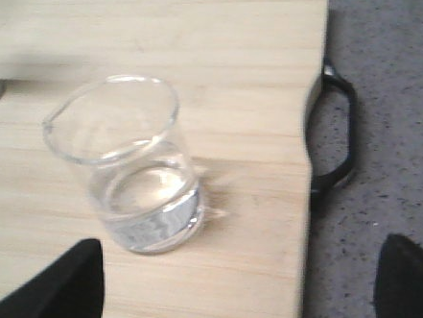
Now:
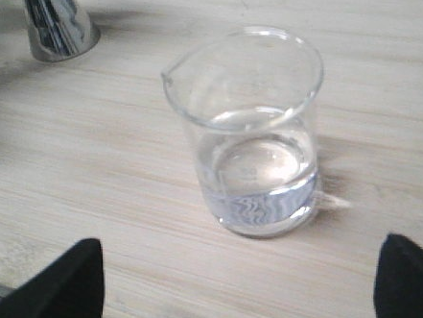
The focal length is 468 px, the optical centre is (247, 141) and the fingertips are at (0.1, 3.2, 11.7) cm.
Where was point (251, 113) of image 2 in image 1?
[127, 147]
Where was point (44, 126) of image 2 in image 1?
out of view
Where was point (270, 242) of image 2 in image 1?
[165, 256]
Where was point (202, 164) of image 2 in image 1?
[92, 196]
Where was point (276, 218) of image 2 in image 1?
[167, 234]
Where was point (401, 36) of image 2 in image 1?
[274, 66]
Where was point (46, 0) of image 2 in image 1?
out of view
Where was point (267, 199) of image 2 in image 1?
[155, 218]
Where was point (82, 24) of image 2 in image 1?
out of view
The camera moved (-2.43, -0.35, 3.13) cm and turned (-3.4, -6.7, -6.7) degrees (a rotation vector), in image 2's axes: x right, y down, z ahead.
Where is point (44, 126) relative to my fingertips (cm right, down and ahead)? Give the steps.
In image 1: out of view, so can't triangulate
Depth ≈ 23.2 cm
Right of the camera = (x - centre x) * depth / focal length = (44 - 247) * 23.2 / 468 = -10.1 cm
Down from the camera = (y - centre y) * depth / focal length = (126 - 141) * 23.2 / 468 = -0.7 cm
From the fingertips = (right, down, depth) - fingertips = (-10.1, -0.7, 23.2) - (0.1, 3.2, 11.7) = (-10.2, -3.9, 11.5) cm
If I closed now, would that point be between the fingertips? no
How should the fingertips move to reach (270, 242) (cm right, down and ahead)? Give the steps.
In image 1: (165, 256)
Lens distortion: small
Without the rotation = (165, 256) rotated by (3.4, 6.7, 6.7) degrees = (210, 219)
Parallax in x = 210 - 270 = -60 px
Pixels from centre = 210 - 247 = -37 px
Depth = (focal length * move right - pixels from centre * move ahead) / parallax = (468 * (-2.43) - (-37) * 3.13) / (-60) = (-1137.24 - (-115.81)) / (-60) = -1021.43 / (-60) = 17.0 cm
Right of the camera = (x - centre x) * depth / focal length = (270 - 247) * 17.0 / 468 = 0.8 cm
Down from the camera = (y - centre y) * depth / focal length = (242 - 141) * 17.0 / 468 = 3.7 cm
From the fingertips = (right, down, depth) - fingertips = (0.8, 3.7, 17.0) - (0.1, 3.2, 11.7) = (0.7, 0.5, 5.3) cm
If I closed now, would that point be between the fingertips? no
